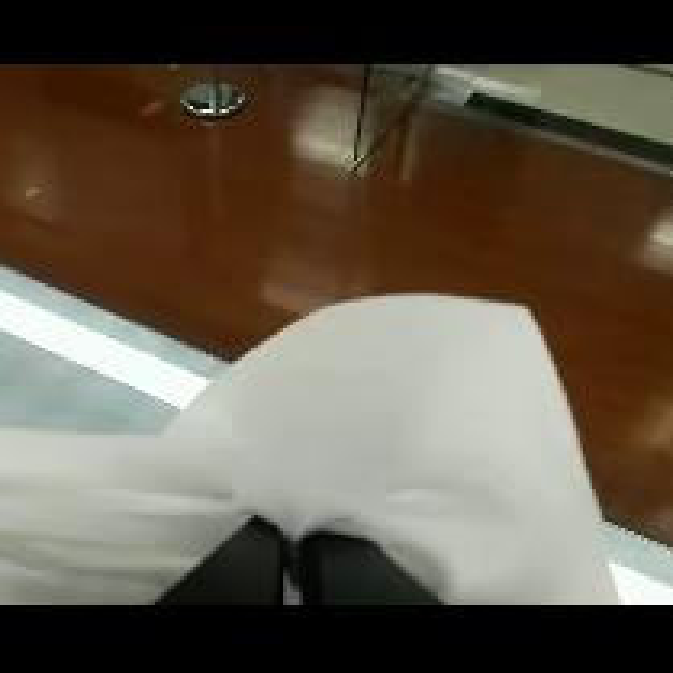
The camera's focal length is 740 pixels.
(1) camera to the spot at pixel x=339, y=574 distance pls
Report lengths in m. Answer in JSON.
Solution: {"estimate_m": 0.143}
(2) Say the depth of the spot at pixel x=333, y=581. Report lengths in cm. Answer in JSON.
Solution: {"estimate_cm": 14.2}
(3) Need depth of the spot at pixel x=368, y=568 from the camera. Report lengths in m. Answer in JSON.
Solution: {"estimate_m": 0.145}
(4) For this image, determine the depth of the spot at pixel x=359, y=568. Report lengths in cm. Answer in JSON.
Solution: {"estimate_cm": 14.5}
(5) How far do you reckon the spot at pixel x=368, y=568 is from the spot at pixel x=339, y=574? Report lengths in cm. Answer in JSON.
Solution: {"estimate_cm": 0.6}
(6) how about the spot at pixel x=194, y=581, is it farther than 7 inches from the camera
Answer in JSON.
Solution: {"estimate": false}
